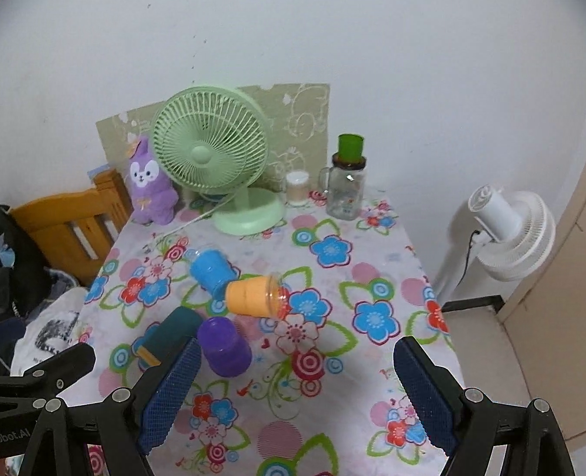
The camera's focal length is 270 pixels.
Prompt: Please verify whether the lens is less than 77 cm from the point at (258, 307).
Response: yes

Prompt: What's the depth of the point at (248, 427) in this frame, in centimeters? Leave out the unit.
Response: 28.9

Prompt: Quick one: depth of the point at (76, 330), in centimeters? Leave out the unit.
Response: 39.4

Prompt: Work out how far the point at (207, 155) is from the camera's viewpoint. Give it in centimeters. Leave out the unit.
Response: 41.7

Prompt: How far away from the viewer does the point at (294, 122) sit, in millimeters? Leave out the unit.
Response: 604

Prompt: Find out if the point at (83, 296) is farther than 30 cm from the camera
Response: yes

